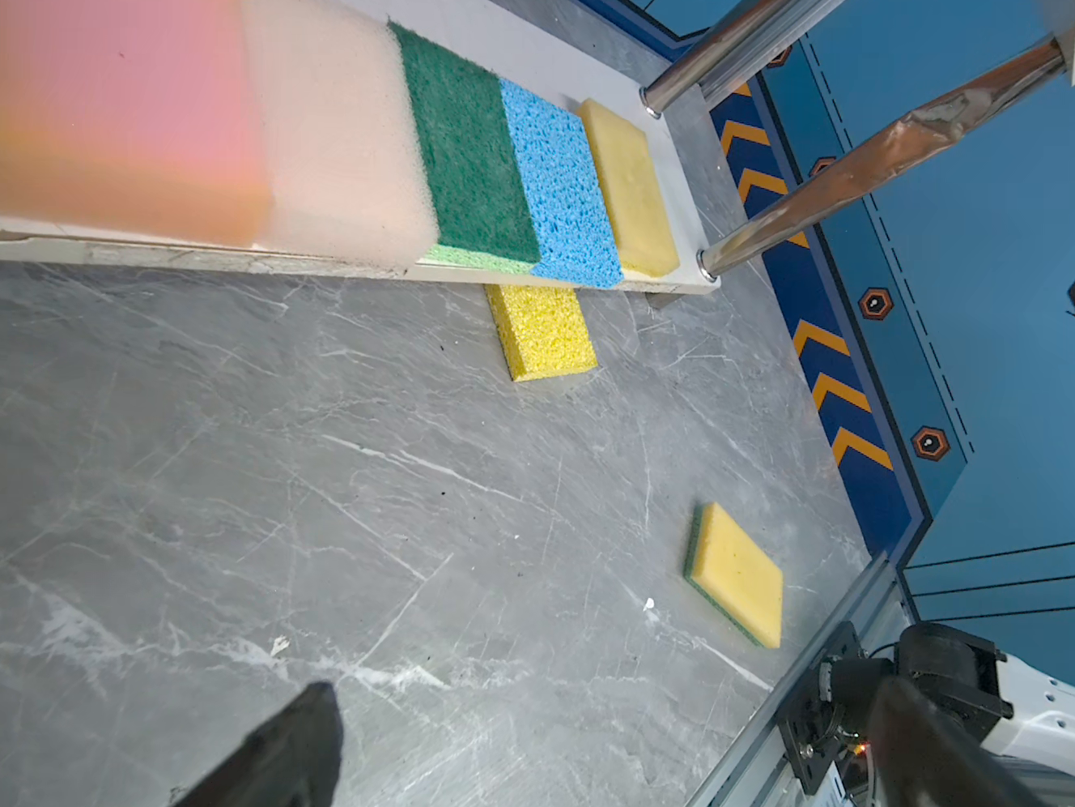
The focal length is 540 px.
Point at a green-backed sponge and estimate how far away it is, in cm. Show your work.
Pixel: (459, 104)
Endpoints: (453, 53), (485, 268)
Size in pixels = sqrt((485 - 453)^2 + (268 - 53)^2) = 217 px
Actual size ≈ 11.9 cm
Depth = focal length * actual size / size in pixels = 540 * 11.9 / 217 = 29.6 cm
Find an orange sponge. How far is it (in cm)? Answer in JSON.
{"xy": [113, 108], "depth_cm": 16.7}
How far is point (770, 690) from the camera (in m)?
0.488
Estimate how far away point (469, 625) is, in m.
0.300
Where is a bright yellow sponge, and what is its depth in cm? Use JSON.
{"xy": [734, 574], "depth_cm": 46.5}
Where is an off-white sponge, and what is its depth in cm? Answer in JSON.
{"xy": [346, 164], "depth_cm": 22.5}
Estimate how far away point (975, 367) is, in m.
0.716
